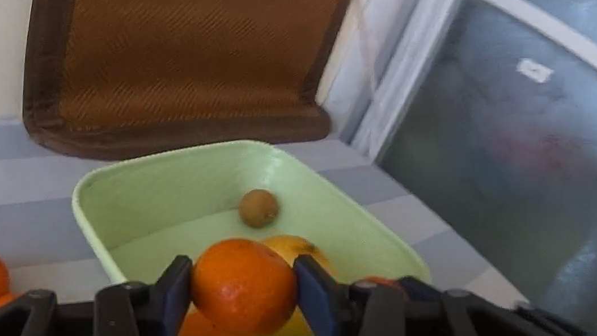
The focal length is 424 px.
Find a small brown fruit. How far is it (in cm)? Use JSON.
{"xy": [259, 208], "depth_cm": 30.5}
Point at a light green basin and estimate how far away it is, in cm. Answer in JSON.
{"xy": [149, 208], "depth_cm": 27.2}
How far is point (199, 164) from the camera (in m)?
0.292
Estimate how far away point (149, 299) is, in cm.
10.7
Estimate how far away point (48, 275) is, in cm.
22.5
